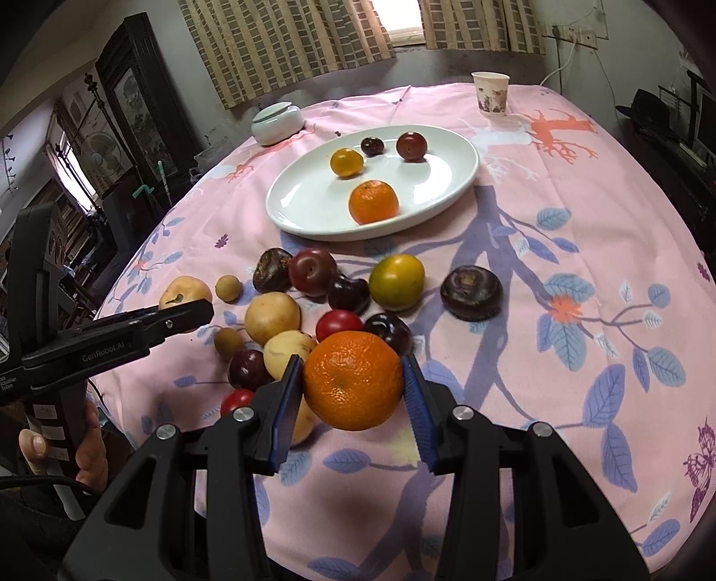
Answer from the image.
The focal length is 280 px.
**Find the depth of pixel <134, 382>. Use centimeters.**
21.6

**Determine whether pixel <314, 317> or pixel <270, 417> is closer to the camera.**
pixel <270, 417>

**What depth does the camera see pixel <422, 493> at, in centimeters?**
11.0

